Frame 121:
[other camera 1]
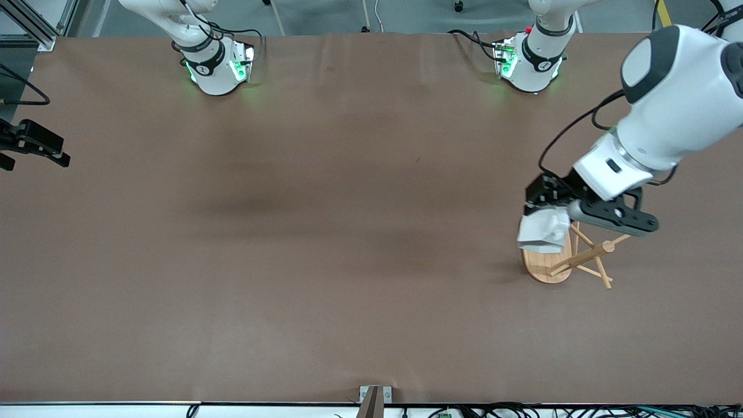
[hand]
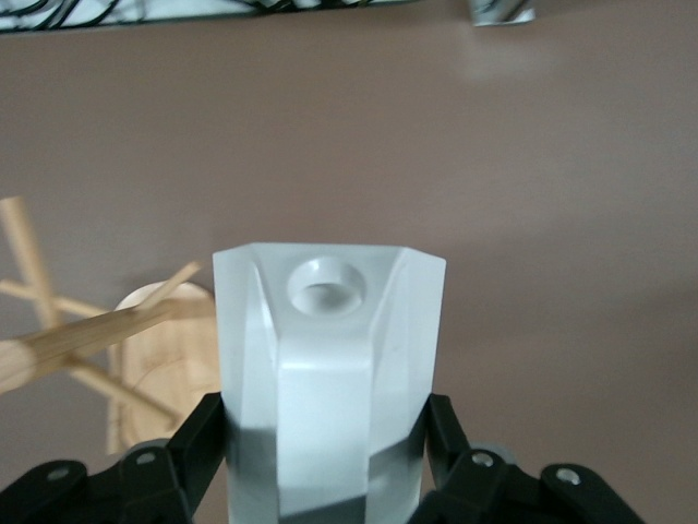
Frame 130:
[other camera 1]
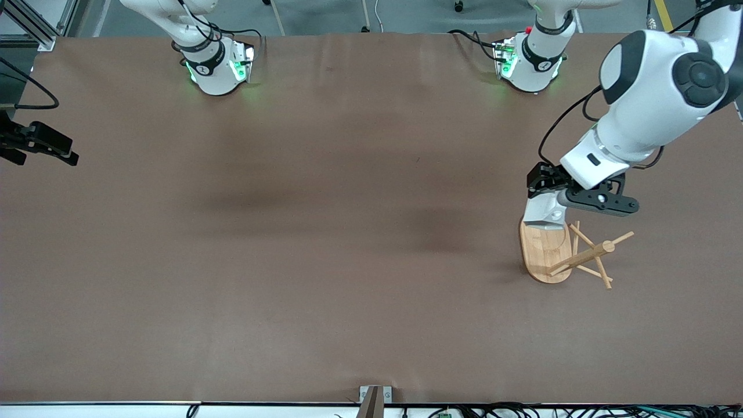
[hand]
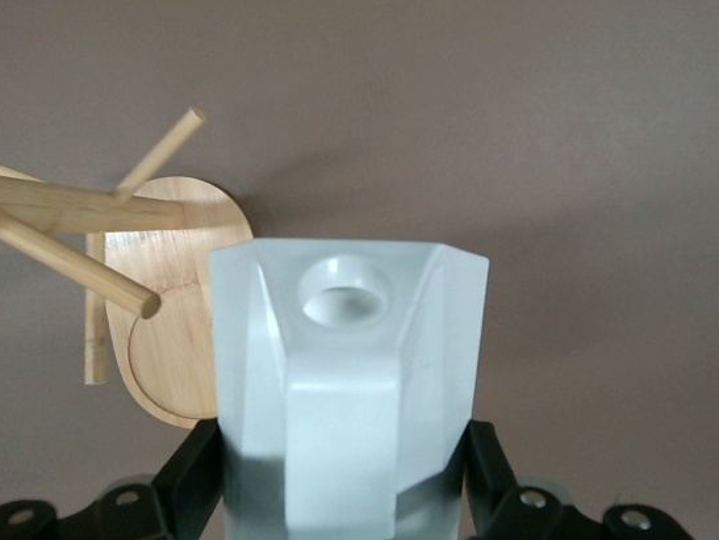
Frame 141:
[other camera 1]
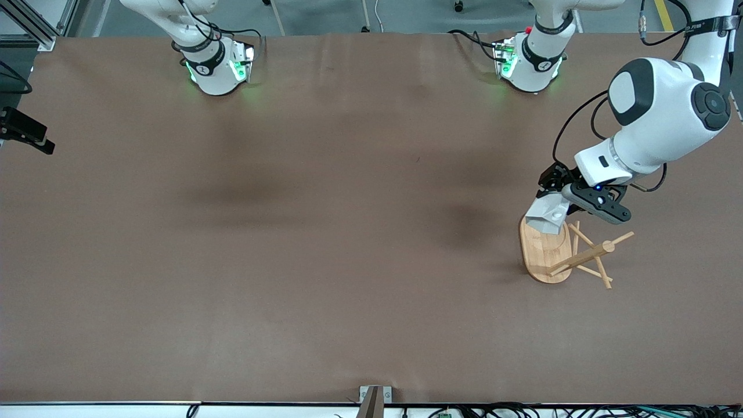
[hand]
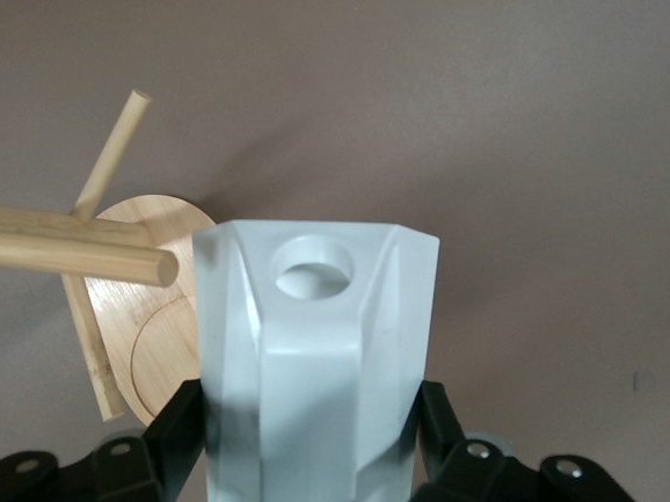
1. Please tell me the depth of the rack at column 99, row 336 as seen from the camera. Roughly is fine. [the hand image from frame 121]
Approximately 28 centimetres.
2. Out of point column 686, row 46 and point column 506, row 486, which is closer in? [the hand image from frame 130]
It's point column 506, row 486.
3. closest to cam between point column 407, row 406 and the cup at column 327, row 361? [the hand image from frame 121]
Closer: the cup at column 327, row 361
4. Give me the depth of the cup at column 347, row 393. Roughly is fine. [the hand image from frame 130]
Roughly 10 centimetres from the viewpoint.
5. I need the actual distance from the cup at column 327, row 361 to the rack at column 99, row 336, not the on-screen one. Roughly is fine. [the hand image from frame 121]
Just about 25 centimetres.
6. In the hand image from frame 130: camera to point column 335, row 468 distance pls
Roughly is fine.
Close to 11 centimetres.
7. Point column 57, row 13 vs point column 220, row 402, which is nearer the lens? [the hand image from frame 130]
Point column 220, row 402, it seems.
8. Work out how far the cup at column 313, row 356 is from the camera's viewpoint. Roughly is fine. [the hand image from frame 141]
About 10 centimetres from the camera.
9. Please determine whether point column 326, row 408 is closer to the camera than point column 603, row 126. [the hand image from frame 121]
Yes
